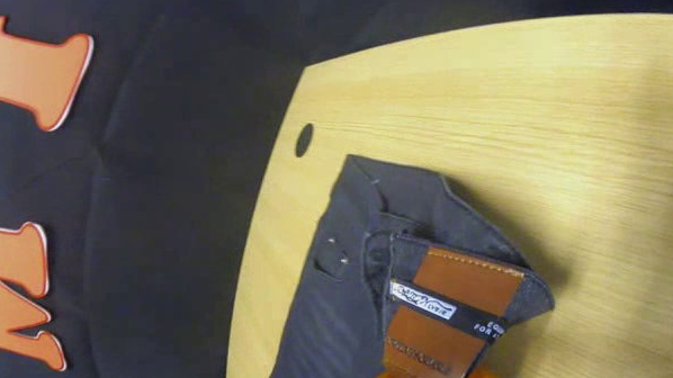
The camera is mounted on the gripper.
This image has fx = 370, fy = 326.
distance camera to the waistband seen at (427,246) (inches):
5.7
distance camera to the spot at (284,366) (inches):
15.3
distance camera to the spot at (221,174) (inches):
24.0
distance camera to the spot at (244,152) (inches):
24.3
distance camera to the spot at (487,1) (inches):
21.8
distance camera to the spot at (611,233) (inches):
5.2
